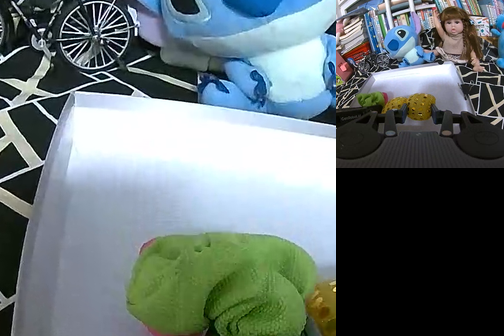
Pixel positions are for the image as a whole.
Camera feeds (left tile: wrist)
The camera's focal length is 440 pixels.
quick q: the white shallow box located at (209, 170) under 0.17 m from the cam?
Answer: no
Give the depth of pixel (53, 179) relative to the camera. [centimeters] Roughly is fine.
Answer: 22 cm
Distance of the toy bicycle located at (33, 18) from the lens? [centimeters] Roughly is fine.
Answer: 36 cm
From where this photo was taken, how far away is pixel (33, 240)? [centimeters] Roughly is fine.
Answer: 18 cm
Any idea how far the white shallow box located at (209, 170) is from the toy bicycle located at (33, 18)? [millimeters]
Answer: 218 mm
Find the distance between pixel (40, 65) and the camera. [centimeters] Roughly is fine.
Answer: 37 cm
